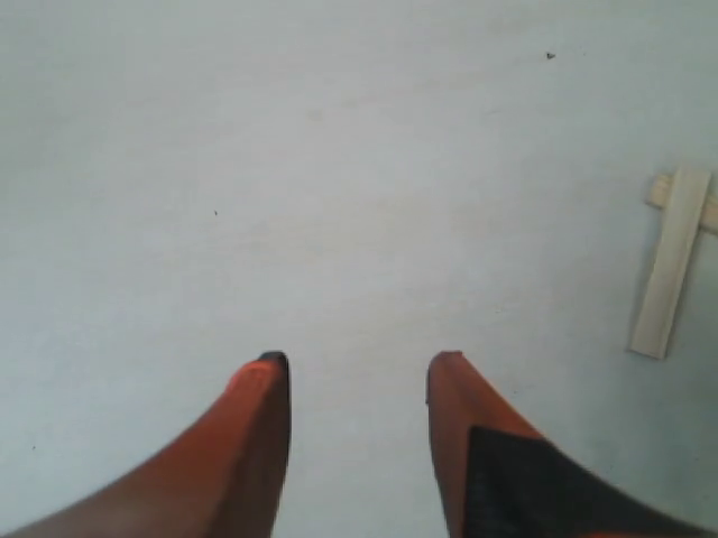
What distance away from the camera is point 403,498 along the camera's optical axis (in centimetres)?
29.6

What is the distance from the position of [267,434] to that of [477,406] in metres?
0.036

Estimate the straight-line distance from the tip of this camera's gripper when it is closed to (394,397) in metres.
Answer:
0.195

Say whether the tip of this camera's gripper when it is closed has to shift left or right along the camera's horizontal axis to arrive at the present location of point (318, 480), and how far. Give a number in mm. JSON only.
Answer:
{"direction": "left", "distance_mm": 22}

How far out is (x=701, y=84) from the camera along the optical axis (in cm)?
35.3

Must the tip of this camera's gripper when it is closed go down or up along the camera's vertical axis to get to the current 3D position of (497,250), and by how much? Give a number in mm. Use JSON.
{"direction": "up", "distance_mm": 28}

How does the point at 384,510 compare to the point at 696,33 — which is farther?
the point at 696,33

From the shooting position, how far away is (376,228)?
32.6 cm

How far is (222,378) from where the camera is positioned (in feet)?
1.000

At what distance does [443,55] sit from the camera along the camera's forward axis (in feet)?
1.149

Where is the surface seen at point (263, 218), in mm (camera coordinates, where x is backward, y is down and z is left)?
(-324, -15, 55)

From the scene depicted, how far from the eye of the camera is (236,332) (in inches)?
12.22

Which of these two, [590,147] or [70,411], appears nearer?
[70,411]

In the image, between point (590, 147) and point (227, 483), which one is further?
point (590, 147)

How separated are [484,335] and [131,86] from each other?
0.843 feet

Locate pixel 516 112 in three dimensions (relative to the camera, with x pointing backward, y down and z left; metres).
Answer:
(-0.344, -0.082, -0.099)

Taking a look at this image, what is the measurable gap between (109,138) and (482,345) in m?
0.250

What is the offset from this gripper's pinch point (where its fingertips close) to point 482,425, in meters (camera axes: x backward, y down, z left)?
(0.033, -0.004, -0.018)

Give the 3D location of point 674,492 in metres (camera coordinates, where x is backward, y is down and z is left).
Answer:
(-0.302, 0.135, -0.172)

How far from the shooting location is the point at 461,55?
1.150ft

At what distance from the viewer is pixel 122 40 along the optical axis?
34.4 centimetres

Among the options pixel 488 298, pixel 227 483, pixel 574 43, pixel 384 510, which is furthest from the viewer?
pixel 574 43

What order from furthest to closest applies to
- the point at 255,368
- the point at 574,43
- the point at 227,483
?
1. the point at 574,43
2. the point at 255,368
3. the point at 227,483

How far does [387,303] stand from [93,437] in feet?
0.568

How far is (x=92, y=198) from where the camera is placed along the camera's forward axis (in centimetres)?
32.3

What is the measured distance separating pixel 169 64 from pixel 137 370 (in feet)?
0.602

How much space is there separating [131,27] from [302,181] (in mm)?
145
